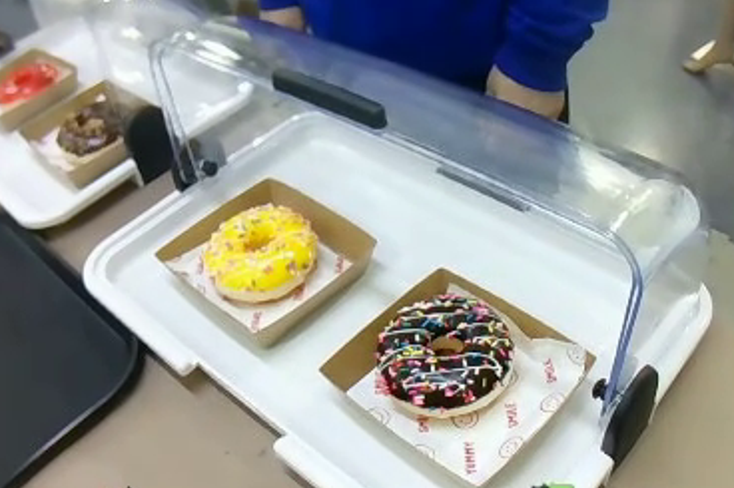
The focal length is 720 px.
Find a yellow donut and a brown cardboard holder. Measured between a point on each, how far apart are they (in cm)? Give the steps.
Yellow donut: at (264, 251), depth: about 57.1 cm
Brown cardboard holder: at (348, 242), depth: about 58.5 cm
Offset in the image plane: about 6.7 cm
Depth offset = 58.5 - 57.1 = 1.4 cm
Total distance = sqrt(offset in the image plane^2 + depth offset^2) = sqrt(6.7^2 + 1.4^2) = 6.8 cm
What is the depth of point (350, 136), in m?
0.712
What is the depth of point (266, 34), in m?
0.541
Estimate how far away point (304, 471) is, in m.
0.447
